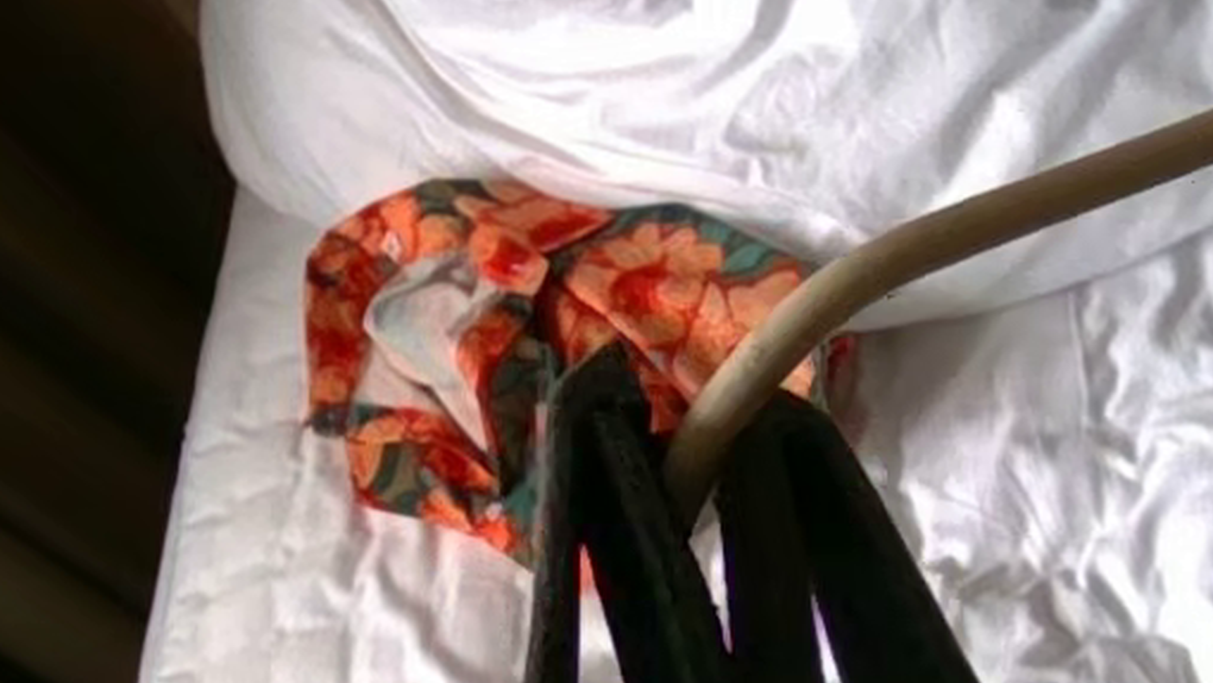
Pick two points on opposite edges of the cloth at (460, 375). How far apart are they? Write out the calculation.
True size ≈ 26.2 cm
Edges: (358, 494), (603, 209)
Size in pixels = √((603 − 358)² + (494 − 209)²) = 376 px
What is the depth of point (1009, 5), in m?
0.791
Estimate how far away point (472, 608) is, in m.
0.977
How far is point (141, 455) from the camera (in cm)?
196.3
